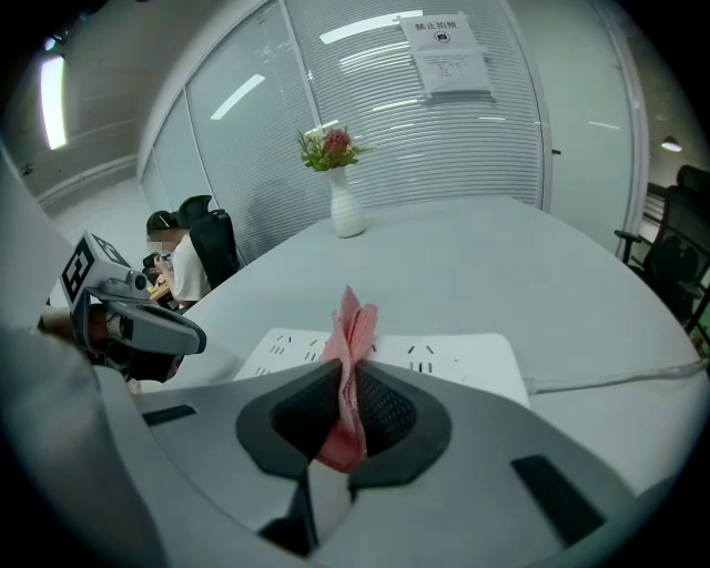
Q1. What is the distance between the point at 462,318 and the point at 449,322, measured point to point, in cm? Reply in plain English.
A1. A string stretched from the point at 462,318 to the point at 449,322 would measure 1.5 centimeters.

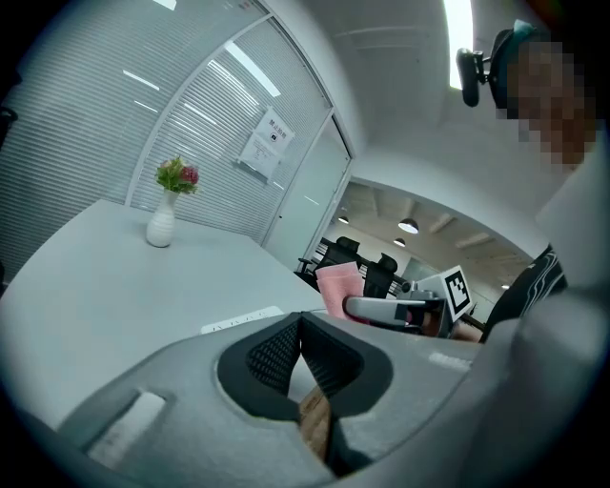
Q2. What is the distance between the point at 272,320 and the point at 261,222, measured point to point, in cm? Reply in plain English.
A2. A string stretched from the point at 272,320 to the point at 261,222 would measure 131.6 centimeters.

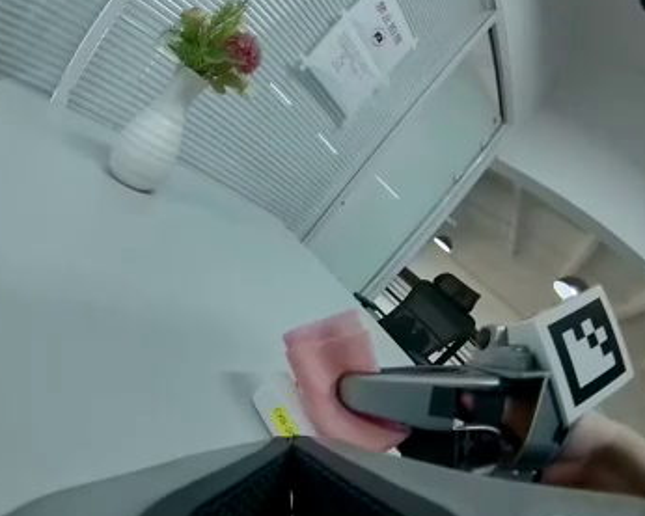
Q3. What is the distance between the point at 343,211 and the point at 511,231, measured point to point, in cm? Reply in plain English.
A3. A string stretched from the point at 343,211 to the point at 511,231 would measure 415.1 centimeters.

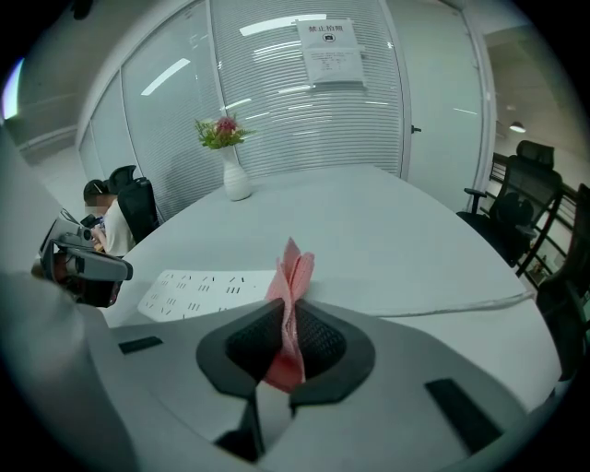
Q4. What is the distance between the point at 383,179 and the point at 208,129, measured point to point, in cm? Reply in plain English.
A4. A string stretched from the point at 383,179 to the point at 208,129 would measure 66.2 centimeters.

